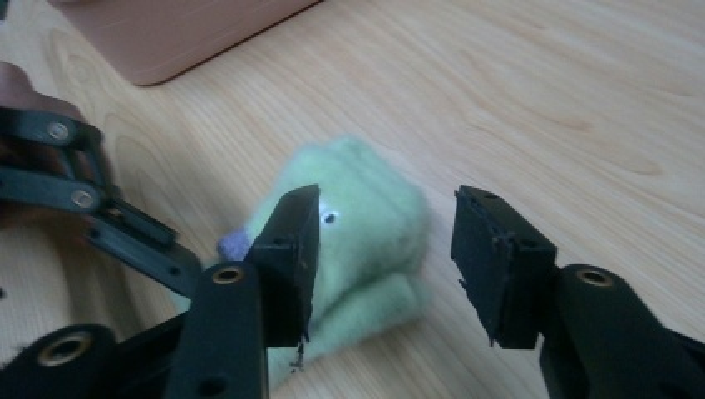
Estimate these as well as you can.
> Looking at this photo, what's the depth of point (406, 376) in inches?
Close to 6.1 inches.
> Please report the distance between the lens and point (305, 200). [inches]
Its depth is about 3.8 inches.
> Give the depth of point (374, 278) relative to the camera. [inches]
The depth is 6.0 inches.
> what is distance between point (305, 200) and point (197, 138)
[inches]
6.9 inches or so.
